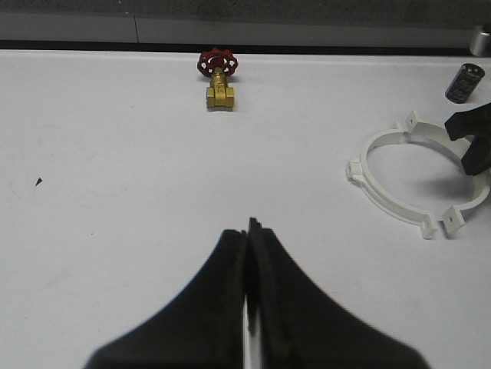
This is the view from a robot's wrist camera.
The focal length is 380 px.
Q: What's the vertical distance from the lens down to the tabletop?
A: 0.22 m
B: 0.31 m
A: B
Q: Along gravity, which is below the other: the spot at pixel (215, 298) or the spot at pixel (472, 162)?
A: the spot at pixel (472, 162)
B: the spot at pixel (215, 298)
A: A
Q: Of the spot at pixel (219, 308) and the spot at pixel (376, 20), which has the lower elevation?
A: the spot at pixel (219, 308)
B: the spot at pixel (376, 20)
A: B
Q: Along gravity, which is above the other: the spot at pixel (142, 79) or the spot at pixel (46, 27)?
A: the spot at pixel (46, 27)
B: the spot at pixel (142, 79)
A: A
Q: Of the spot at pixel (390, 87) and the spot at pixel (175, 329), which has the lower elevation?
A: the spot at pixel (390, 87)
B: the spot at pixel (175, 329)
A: A
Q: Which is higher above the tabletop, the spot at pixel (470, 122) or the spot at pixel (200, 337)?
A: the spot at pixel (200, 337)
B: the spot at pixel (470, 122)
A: A
